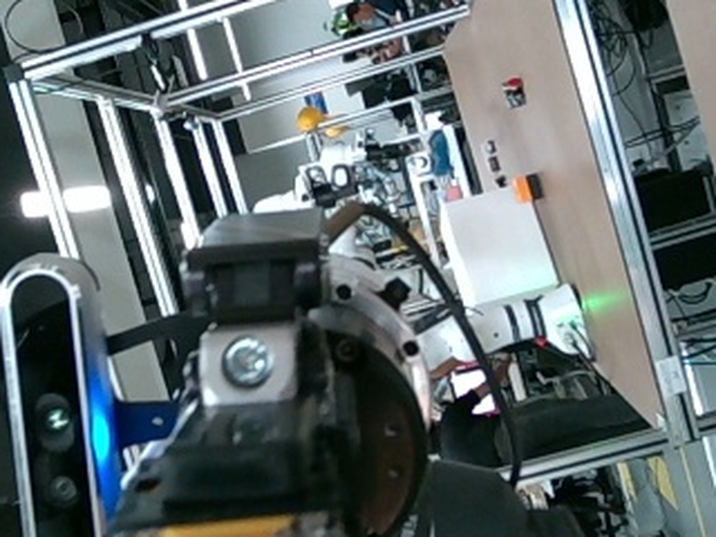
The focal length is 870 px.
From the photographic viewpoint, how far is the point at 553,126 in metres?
2.20

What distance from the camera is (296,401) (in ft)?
0.69

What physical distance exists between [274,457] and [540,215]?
2.59m

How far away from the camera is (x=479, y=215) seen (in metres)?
2.77

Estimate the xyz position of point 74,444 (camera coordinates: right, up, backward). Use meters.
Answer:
(-0.083, -0.051, -0.255)

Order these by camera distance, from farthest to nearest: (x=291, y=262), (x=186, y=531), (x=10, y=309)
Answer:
(x=10, y=309) > (x=291, y=262) > (x=186, y=531)

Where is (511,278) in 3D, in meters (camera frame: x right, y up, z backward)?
(0.471, -0.028, -2.700)

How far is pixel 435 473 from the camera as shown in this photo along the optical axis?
0.31 metres

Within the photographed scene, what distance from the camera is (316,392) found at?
0.22 metres

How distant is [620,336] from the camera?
2114 mm

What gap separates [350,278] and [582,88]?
168.1 cm

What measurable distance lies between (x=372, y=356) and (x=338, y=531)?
0.08m

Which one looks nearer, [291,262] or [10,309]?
[291,262]

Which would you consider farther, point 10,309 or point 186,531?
point 10,309

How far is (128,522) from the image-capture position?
192 millimetres

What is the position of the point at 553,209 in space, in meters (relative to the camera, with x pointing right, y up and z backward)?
(0.559, 0.172, -2.492)

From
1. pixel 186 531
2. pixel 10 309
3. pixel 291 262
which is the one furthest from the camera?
pixel 10 309

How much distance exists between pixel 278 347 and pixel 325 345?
1.13 inches

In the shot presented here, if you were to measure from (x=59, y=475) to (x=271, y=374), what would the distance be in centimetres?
8.4

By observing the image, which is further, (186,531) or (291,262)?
(291,262)

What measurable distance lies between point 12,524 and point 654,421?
2033mm

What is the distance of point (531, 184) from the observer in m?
2.67

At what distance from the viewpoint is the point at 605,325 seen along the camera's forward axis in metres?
2.24
